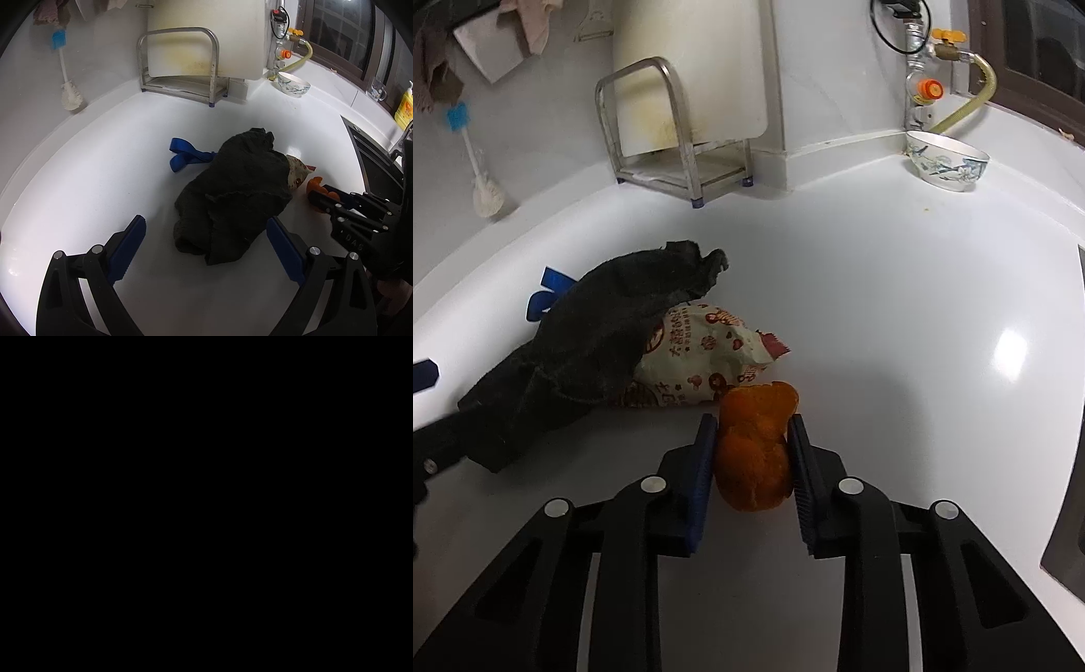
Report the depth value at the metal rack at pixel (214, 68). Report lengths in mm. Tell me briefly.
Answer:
Around 248 millimeters.
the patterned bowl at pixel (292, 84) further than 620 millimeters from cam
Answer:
no
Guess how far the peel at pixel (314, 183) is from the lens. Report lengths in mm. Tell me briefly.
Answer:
Close to 168 millimeters.
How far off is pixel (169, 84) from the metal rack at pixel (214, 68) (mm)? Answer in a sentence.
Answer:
The distance is about 137 millimeters.
